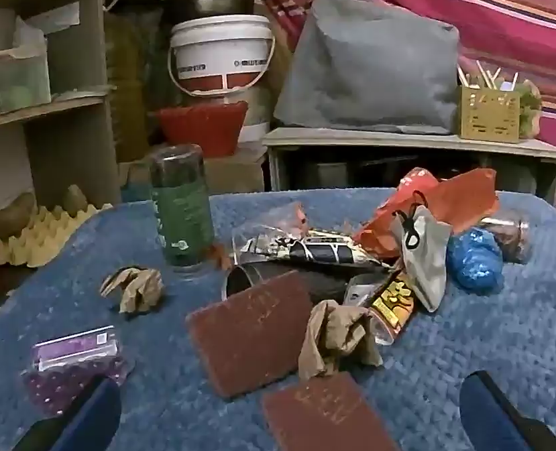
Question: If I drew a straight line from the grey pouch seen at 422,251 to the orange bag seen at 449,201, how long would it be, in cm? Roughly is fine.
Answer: 8 cm

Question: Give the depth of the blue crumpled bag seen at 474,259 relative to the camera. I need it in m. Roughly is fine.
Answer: 0.35 m

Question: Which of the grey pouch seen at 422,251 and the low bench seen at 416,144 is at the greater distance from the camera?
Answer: the low bench

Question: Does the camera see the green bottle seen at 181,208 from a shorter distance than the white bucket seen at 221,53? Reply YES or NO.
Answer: YES

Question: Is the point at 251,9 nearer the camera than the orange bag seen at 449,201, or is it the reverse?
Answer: the orange bag seen at 449,201

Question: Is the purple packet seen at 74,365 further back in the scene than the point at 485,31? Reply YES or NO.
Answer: NO

